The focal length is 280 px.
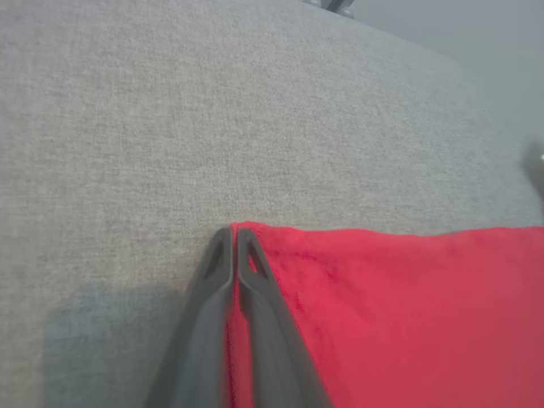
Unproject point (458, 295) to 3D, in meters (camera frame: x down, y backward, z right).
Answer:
(0.045, -0.142, 0.091)

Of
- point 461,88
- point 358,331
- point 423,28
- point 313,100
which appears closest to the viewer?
point 358,331

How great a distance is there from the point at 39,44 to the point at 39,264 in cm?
9.2

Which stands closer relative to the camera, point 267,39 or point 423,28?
point 267,39

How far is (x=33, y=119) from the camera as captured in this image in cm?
8.8

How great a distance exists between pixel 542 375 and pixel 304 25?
0.245 m

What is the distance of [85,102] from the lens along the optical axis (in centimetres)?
9.9

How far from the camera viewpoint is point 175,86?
0.121m

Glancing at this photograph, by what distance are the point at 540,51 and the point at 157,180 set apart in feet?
3.139

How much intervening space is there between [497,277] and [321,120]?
131 mm

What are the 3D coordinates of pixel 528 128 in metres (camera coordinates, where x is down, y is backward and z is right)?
(-0.078, -0.307, 0.265)

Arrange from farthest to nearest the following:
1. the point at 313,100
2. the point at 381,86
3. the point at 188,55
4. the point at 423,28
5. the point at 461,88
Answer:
the point at 423,28, the point at 461,88, the point at 381,86, the point at 313,100, the point at 188,55

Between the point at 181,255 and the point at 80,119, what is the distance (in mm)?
63

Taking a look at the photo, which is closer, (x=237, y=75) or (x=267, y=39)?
(x=237, y=75)

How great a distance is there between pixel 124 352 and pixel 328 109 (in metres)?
0.150

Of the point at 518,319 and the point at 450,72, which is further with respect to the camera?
the point at 450,72

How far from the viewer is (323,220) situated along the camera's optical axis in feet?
0.412

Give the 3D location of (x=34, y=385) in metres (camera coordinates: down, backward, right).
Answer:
(0.048, -0.062, -0.062)

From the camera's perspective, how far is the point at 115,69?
112 mm

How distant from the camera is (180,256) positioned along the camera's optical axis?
0.092 m

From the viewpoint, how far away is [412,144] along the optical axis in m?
0.182

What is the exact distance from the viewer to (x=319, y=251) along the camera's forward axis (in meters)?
0.115

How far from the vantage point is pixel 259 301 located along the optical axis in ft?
0.233
